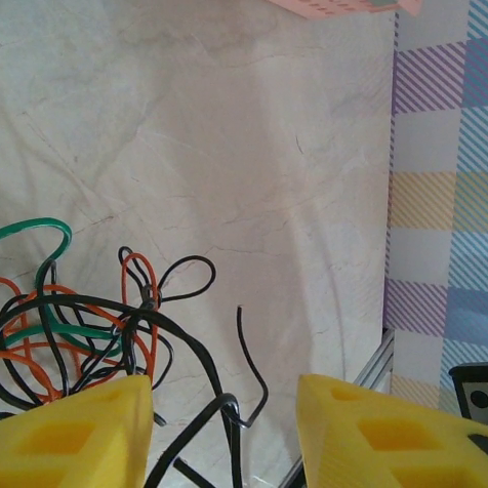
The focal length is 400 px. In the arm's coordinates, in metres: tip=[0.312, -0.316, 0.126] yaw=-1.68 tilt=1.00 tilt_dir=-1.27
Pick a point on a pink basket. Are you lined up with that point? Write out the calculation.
Pink basket: pixel (330, 10)
Going straight down, the gripper lands at: (9, 323)
Offset right in the image ≈ 0.234 m
Offset up in the image ≈ 0.184 m
Image right, in the arm's axes = (cos(yaw), sin(yaw)) = (cos(-1.68), sin(-1.68)) = (-0.109, -0.994)
Image up, in the arm's axes = (-sin(yaw), cos(yaw)) = (0.994, -0.109)
Move = offset right · image right + offset up · image up = 0.234 · (-0.109, -0.994) + 0.184 · (0.994, -0.109) = (0.157, -0.253) m
New position = tip + move = (0.312, -0.316) + (0.157, -0.253) = (0.469, -0.569) m
Distance to move = √(0.157² + (-0.253)²) = 0.298 m
Lined up (within 0.02 m)? 0.298 ≥ 0.02, so no
